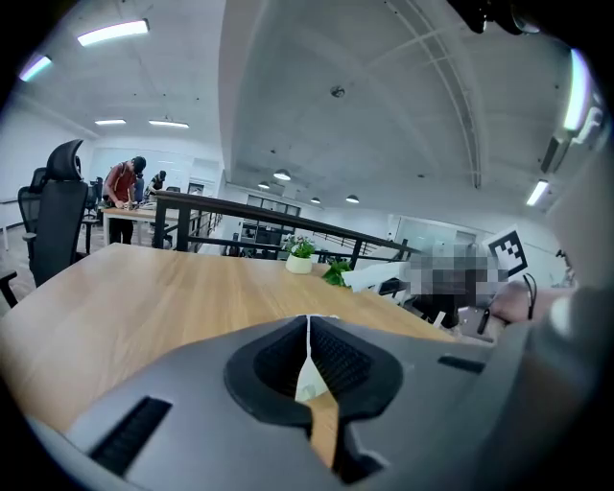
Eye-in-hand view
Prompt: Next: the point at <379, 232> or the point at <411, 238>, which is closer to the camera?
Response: The point at <411, 238>.

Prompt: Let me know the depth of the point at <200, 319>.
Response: 0.8 ft.

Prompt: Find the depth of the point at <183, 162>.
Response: 10.7 ft.

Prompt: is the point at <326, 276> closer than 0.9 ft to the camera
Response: No.

